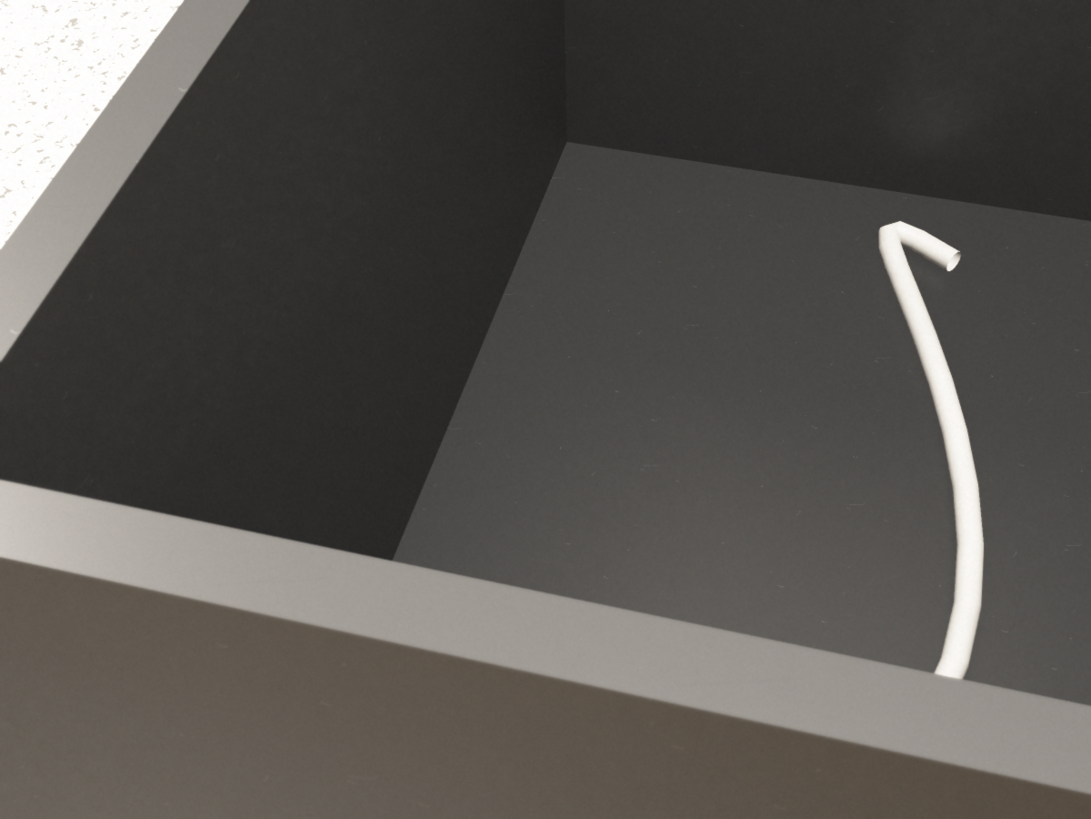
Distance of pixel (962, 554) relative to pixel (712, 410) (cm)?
7.5 centimeters
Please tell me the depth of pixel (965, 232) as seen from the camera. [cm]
46.0 centimeters
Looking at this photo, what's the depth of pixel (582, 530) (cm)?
39.0 centimeters
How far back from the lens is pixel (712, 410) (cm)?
41.6 centimeters
